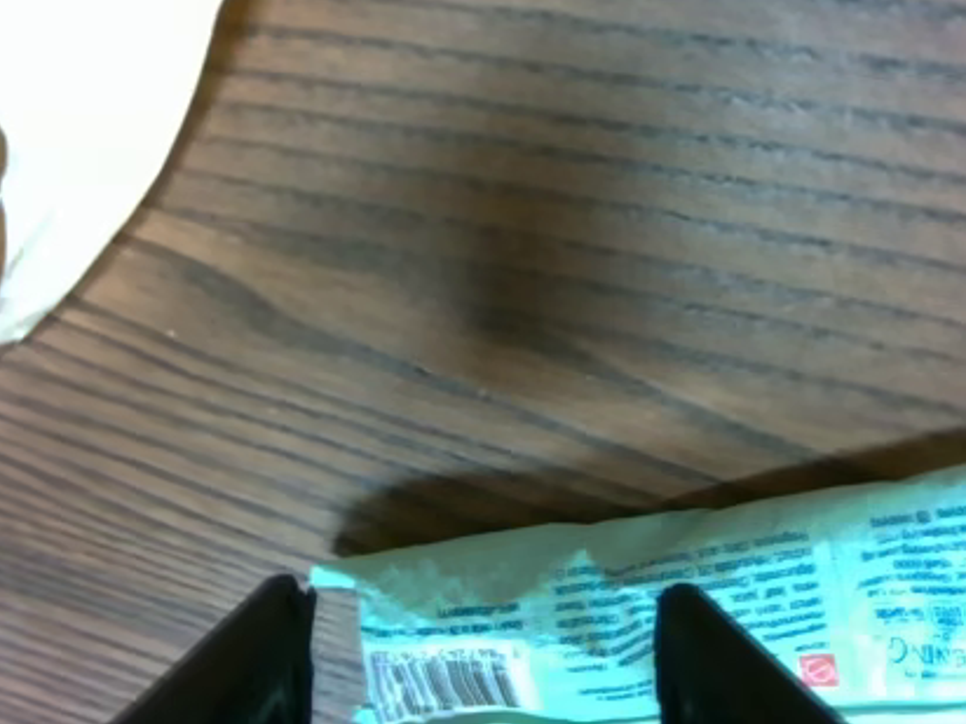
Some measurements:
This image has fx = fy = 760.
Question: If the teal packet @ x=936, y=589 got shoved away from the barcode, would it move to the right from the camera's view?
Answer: yes

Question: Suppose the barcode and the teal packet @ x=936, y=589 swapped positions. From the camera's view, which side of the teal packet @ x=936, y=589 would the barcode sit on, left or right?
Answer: right

